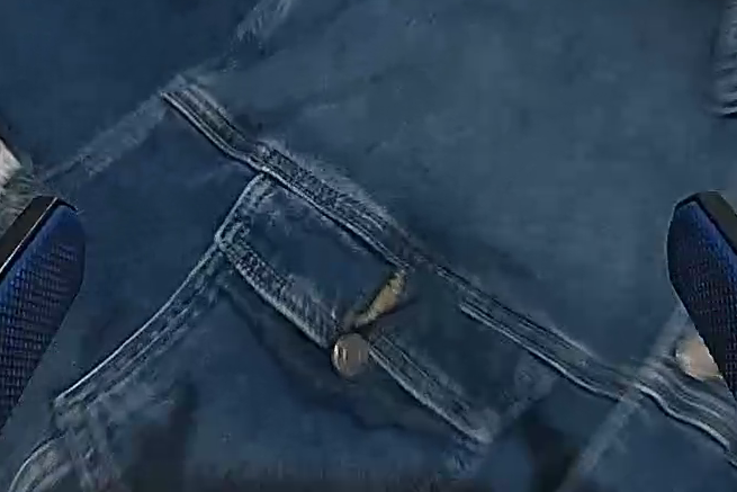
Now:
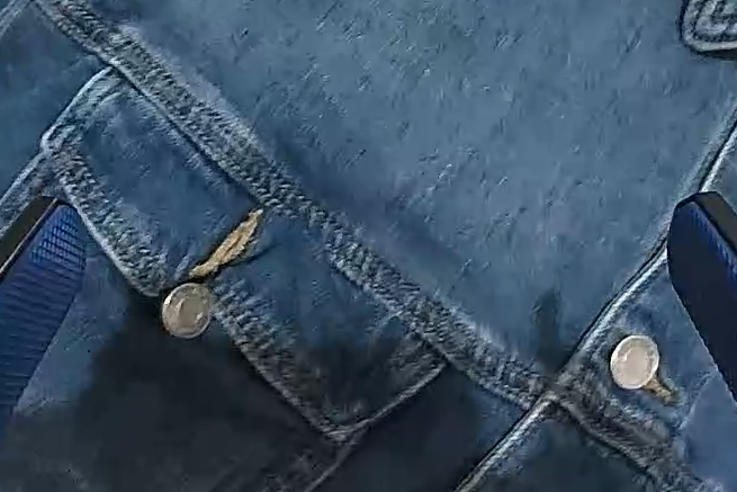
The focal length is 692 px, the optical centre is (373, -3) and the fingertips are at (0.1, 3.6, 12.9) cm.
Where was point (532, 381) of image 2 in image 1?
[624, 380]
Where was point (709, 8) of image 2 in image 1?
[728, 80]
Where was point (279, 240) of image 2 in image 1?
[419, 293]
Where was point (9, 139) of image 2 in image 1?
[181, 238]
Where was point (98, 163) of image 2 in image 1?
[267, 249]
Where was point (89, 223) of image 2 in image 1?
[264, 295]
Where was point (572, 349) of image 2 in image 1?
[650, 352]
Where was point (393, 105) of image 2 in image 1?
[492, 180]
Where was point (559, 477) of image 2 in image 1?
[653, 454]
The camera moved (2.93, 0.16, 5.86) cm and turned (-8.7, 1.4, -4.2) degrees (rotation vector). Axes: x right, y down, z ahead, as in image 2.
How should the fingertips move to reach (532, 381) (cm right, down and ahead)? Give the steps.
In image 1: (624, 380)
Lens distortion: too large to triangulate
Estimated depth ~ 16.5 cm
Right of the camera ~ 4.3 cm
Down from the camera ~ 10.5 cm
From the fingertips = (right, down, depth) - fingertips = (4.3, 10.5, 16.5) - (0.1, 3.6, 12.9) = (4.2, 6.9, 3.6) cm
Between the fingers? no
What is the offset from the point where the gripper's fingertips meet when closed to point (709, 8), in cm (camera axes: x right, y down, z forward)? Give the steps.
In image 1: (728, 80)
Lens distortion: too large to triangulate
Estimated depth ~ 20.5 cm
Right of the camera ~ 10.8 cm
Down from the camera ~ 0.3 cm
From the fingertips = (right, down, depth) - fingertips = (10.8, 0.3, 20.5) - (0.1, 3.6, 12.9) = (10.7, -3.3, 7.6) cm
Between the fingers? no
